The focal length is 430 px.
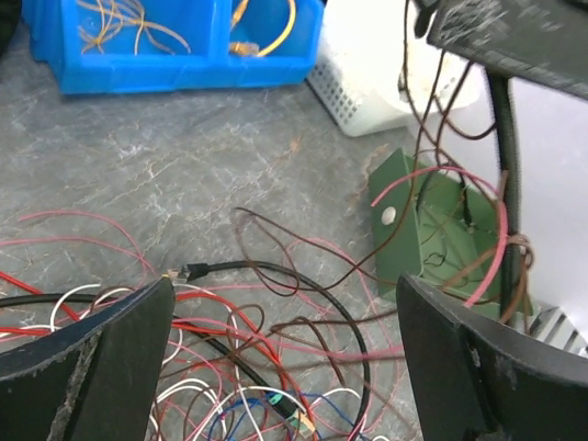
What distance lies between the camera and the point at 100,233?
1.141 ft

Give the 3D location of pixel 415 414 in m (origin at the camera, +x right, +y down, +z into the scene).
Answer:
(0.121, 0.193, 0.421)

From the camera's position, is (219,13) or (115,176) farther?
(219,13)

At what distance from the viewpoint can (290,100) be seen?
1.910 feet

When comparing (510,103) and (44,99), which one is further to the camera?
(44,99)

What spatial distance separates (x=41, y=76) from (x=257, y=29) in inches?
11.23

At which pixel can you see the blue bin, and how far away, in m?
(179, 68), 0.425 m

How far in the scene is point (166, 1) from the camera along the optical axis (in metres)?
0.465

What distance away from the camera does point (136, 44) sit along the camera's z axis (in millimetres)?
473

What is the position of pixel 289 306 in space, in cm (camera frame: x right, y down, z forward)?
(-0.5, 8.2, 40.8)

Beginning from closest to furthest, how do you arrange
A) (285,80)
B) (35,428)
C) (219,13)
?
(35,428) < (219,13) < (285,80)

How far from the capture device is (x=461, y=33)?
0.139m

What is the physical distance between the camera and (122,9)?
48.8cm

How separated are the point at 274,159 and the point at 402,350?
0.256m

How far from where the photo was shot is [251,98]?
54.1cm

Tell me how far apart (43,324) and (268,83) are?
0.371 m

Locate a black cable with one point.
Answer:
(261,266)

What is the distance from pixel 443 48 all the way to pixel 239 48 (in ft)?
1.201

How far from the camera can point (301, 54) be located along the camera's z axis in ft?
1.777
